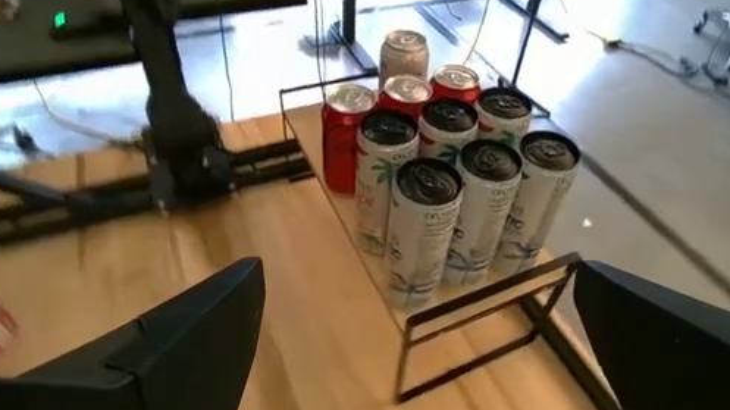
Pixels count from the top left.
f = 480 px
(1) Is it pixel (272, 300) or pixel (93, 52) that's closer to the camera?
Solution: Pixel (272, 300), by the look of it.
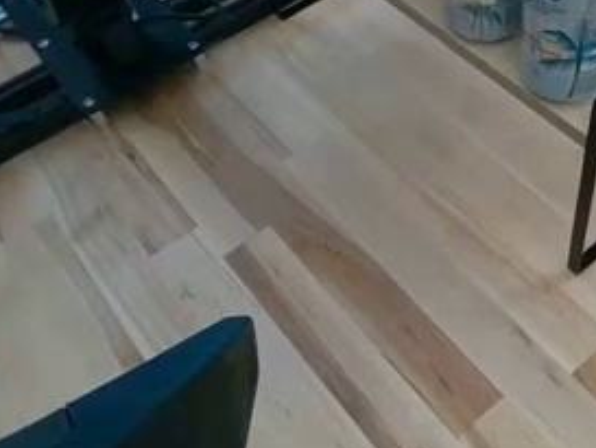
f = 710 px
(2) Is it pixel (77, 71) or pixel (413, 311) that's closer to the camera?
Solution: Pixel (413, 311), by the look of it.
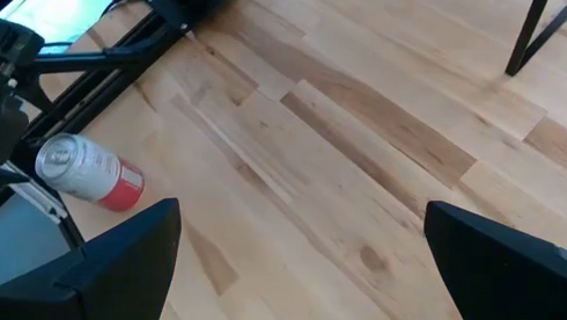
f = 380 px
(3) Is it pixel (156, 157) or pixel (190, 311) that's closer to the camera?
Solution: Pixel (190, 311), by the look of it.
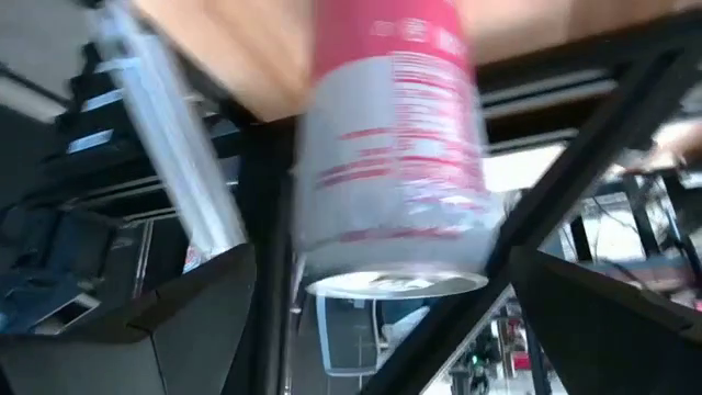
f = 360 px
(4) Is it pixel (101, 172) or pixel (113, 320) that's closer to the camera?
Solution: Pixel (113, 320), by the look of it.
